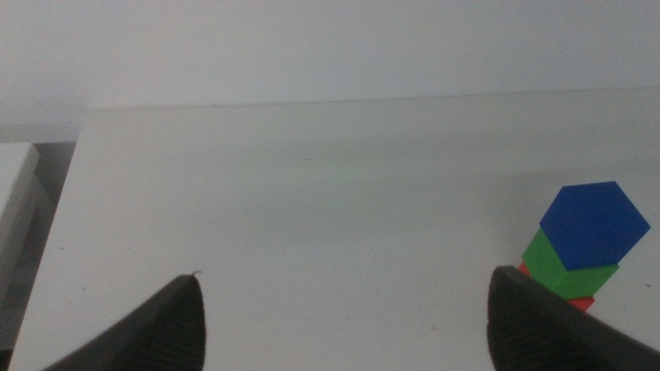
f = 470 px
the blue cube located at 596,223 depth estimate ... 0.359 metres
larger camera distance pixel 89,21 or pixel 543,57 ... pixel 543,57
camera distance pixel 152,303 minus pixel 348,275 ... -0.391 metres
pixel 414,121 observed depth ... 0.666 metres
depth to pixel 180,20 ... 0.559 metres
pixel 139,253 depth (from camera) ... 0.495 metres
